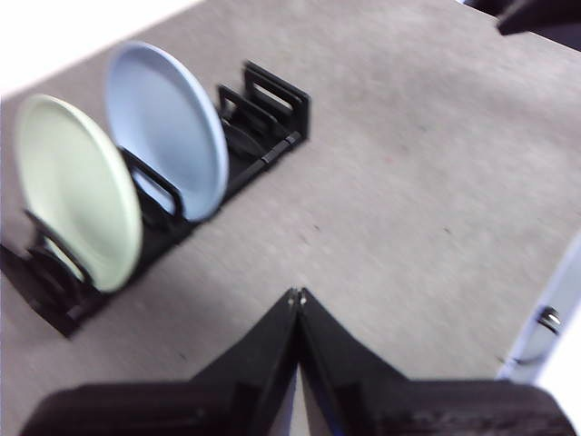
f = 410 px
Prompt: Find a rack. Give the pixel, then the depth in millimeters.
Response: (255, 136), 591 mm

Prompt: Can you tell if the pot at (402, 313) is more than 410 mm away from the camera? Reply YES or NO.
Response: No pot in this image

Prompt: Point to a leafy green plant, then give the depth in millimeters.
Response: No leafy green plant in this image

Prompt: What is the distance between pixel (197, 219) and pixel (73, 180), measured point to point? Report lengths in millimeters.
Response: 138 mm

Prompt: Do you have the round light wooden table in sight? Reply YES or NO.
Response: NO

